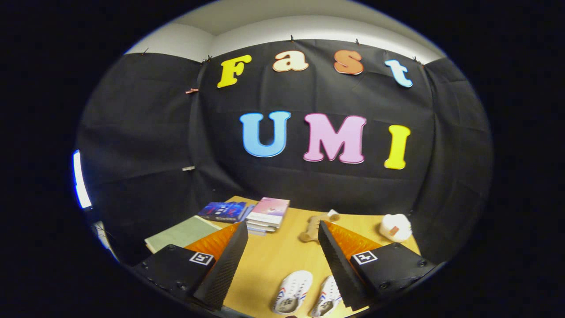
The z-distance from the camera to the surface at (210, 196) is 115 centimetres.
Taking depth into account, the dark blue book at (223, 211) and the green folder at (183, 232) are 32 centimetres apart.
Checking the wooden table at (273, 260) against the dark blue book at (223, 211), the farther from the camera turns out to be the dark blue book.
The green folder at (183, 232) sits 40 centimetres from the camera.
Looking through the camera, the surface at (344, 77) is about 69 centimetres away.
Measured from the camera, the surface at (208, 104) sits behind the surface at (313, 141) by 18 centimetres.
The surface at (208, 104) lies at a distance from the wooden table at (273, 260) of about 133 centimetres.
